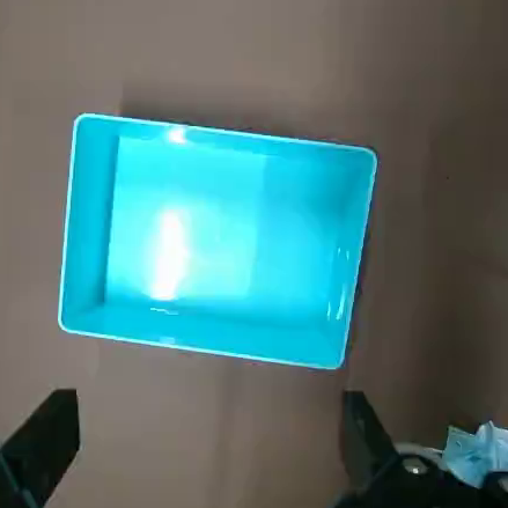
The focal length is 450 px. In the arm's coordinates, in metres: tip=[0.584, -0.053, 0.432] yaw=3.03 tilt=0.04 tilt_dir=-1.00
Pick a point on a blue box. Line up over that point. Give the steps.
Blue box: pixel (216, 240)
Spot straight below the gripper: (243, 260)
Offset right in the image ≈ -0.034 m
Offset up in the image ≈ 0.026 m
Image right, in the arm's axes = (cos(yaw), sin(yaw)) = (cos(3.03), sin(3.03)) = (-0.994, 0.111)
Image up, in the arm's axes = (-sin(yaw), cos(yaw)) = (-0.111, -0.994)
Move = offset right * image right + offset up * image up = -0.034 * (-0.994, 0.111) + 0.026 * (-0.111, -0.994) = (0.031, -0.030) m
Target = tip + move = (0.584, -0.053) + (0.031, -0.030) = (0.615, -0.083) m
Length of the move = sqrt(0.031^2 + (-0.030)^2) = 0.043 m
Lined up already (within 0.02 m)? 0.043 >= 0.02, so no
